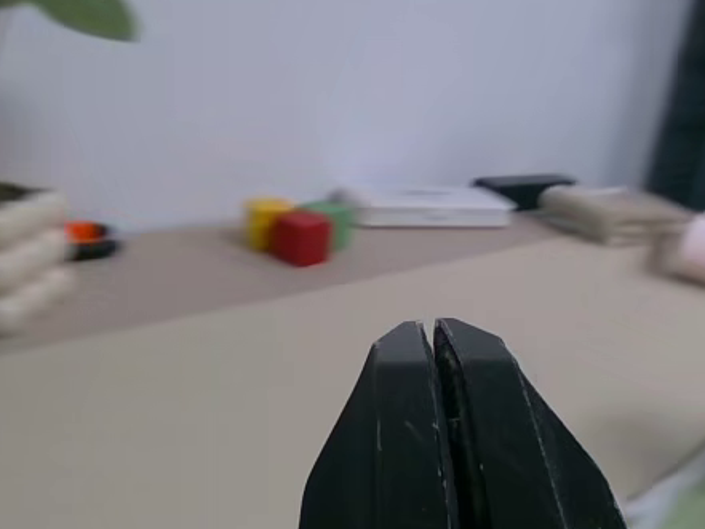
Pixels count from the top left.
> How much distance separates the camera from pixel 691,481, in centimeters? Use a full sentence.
Along the camera's viewing axis, pixel 691,481 is 29.7 cm out.
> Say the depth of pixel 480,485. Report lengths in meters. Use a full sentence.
From where the picture was taken, pixel 480,485 is about 0.062 m away.
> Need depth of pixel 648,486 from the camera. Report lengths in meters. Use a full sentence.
Pixel 648,486 appears at a camera distance of 0.294 m.
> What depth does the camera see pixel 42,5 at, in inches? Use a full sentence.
Relative to the camera, pixel 42,5 sits at a depth of 13.1 in.
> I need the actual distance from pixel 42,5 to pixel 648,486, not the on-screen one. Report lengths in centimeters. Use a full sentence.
Pixel 648,486 lies at a distance from pixel 42,5 of about 39.2 cm.
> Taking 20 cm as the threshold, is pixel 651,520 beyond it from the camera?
yes
